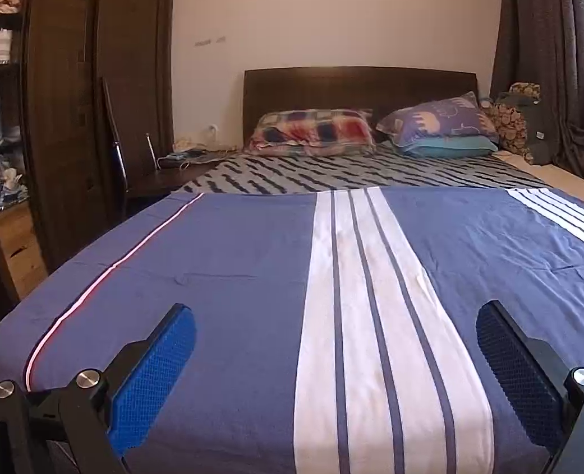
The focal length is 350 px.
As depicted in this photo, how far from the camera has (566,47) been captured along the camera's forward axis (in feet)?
3.352

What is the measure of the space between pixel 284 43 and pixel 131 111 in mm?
1025

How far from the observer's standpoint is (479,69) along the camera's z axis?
5.921 ft

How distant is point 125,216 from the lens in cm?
168.2

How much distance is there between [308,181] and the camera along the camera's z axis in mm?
1271

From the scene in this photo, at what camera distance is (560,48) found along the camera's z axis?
1070mm

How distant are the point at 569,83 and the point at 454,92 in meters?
0.820

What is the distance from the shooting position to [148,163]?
188.8 cm

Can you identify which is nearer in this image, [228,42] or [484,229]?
[484,229]

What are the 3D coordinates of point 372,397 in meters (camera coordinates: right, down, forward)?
(0.079, 0.170, 0.329)

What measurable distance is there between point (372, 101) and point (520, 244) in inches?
60.93

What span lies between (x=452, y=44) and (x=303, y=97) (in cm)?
103.0

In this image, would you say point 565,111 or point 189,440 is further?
point 565,111

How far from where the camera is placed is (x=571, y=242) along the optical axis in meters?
0.604

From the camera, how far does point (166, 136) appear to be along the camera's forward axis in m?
2.197

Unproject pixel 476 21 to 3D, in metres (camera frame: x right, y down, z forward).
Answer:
(1.152, -1.396, 1.681)

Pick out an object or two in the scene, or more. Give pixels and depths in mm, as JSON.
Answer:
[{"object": "dark wardrobe", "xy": [63, 82], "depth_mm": 1208}]

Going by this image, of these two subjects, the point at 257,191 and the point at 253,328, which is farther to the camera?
the point at 257,191
